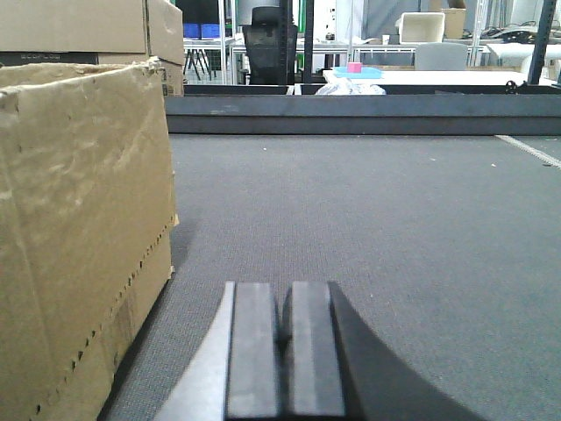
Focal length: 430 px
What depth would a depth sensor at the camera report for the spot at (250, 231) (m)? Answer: around 0.525 m
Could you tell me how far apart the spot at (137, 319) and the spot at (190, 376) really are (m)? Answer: around 0.248 m
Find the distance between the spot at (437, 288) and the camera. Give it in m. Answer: around 0.388 m
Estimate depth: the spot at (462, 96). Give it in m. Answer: around 0.990 m
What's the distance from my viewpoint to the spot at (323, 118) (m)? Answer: around 0.988 m
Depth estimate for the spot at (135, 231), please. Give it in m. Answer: around 0.315 m
